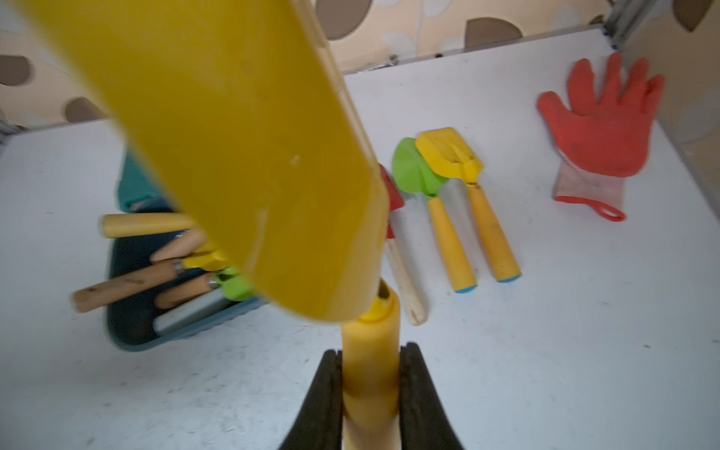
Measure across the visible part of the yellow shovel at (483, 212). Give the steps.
Real size ≈ 20.4 cm
Opposite edges: (434, 130), (521, 274)
Apparent size = √((521 − 434)² + (274 − 130)²) = 168 px
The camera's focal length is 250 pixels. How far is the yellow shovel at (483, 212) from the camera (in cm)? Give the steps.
Depth = focal length × real size ÷ apparent size = 250 × 20.4 ÷ 168 = 30.4 cm
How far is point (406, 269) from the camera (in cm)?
29.9
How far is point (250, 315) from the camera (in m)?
0.312
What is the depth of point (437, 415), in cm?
6.3
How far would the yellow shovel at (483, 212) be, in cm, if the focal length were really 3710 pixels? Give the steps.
Depth = focal length × real size ÷ apparent size = 3710 × 20.4 ÷ 168 = 450.5 cm
